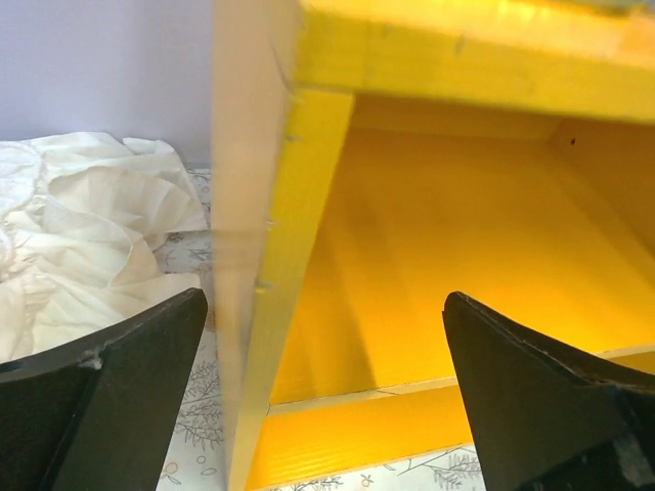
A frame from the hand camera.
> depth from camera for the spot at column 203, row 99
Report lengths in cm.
Approximately 50.2 cm.
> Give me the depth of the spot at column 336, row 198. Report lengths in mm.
Approximately 270 mm.
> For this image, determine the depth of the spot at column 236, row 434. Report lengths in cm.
Approximately 18.2 cm.
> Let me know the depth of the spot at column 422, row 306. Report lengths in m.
Approximately 0.224 m.
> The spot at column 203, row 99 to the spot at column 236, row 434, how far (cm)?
Approximately 44.0 cm.
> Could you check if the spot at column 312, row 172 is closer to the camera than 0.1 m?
Yep.
